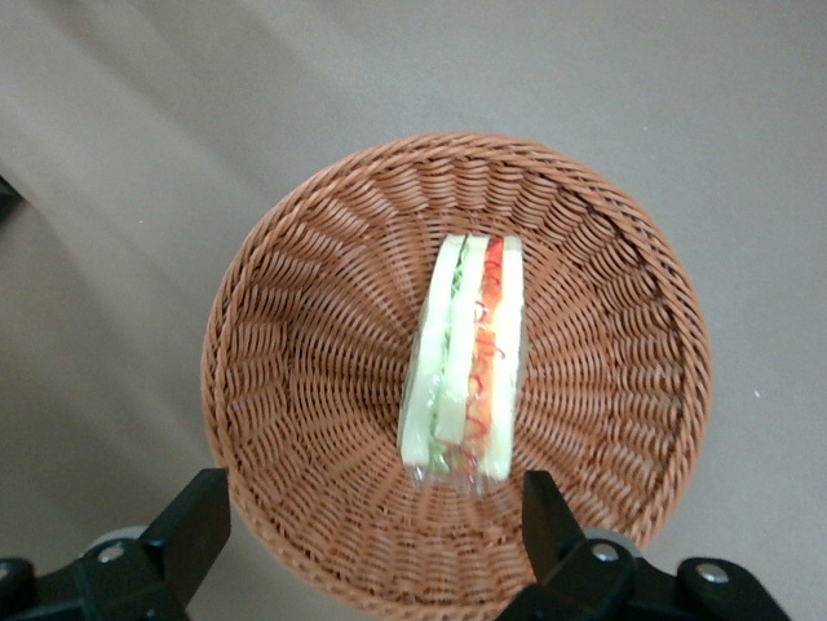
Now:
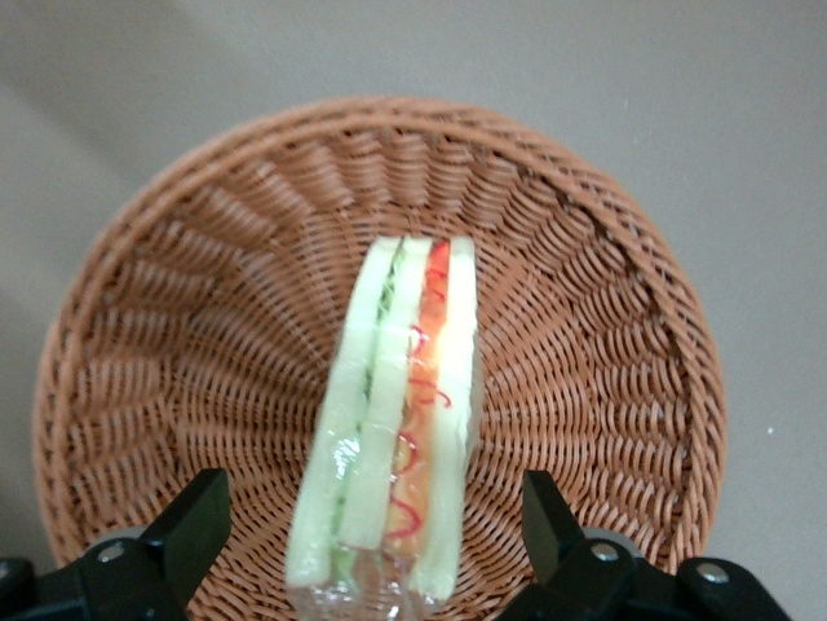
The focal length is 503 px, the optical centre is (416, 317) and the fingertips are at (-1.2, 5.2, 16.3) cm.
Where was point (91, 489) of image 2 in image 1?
[237, 416]
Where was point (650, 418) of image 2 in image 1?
[654, 378]
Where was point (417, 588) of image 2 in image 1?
[486, 472]
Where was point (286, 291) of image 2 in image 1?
[375, 275]
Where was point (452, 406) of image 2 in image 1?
[506, 358]
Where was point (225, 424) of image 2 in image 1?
[326, 375]
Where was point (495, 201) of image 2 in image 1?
[538, 208]
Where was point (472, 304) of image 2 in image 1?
[520, 287]
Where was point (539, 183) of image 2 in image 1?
[573, 196]
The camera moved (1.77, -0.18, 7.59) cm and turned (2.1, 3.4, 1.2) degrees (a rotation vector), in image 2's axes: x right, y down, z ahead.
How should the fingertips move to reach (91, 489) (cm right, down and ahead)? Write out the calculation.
Same point in image 1: (237, 416)
Lens distortion: small
With the camera's turn undone = (237, 416) rotated by (-2.1, -3.4, -1.2) degrees = (203, 442)
Disparity in x = 203 - 91 = 112 px
Pixels from centre = 203 - 416 = -213 px
Depth = (focal length × move right - pixels from centre × move ahead) / disparity = (503 × 1.77 - (-213) × 7.59) / 112 = (890.31 - (-1616.67)) / 112 = 2506.98 / 112 = 22.4 cm
Right of the camera ≈ -14.7 cm
Down from the camera ≈ 7.8 cm
From the fingertips = (right, down, depth) - fingertips = (-14.7, 7.8, 22.4) - (-1.2, 5.2, 16.3) = (-13.5, 2.6, 6.1) cm
Between the fingers? no
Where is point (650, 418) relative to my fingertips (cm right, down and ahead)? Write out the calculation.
Same point in image 1: (654, 378)
Lens distortion: small
With the camera's turn undone = (654, 378) rotated by (-2.1, -3.4, -1.2) degrees = (621, 390)
Disparity in x = 621 - 650 = -29 px
Pixels from centre = 621 - 416 = 205 px
Depth = (focal length × move right - pixels from centre × move ahead) / disparity = (503 × 1.77 - 205 × 7.59) / (-29) = (890.31 - 1555.95) / (-29) = -665.64 / (-29) = 23.0 cm
Right of the camera = (x - centre x) × depth / focal length = (650 - 416) × 23.0 / 503 = 10.7 cm
Down from the camera = (y - centre y) × depth / focal length = (418 - 317) × 23.0 / 503 = 4.6 cm
From the fingertips = (right, down, depth) - fingertips = (10.7, 4.6, 23.0) - (-1.2, 5.2, 16.3) = (11.9, -0.6, 6.7) cm
Between the fingers? no
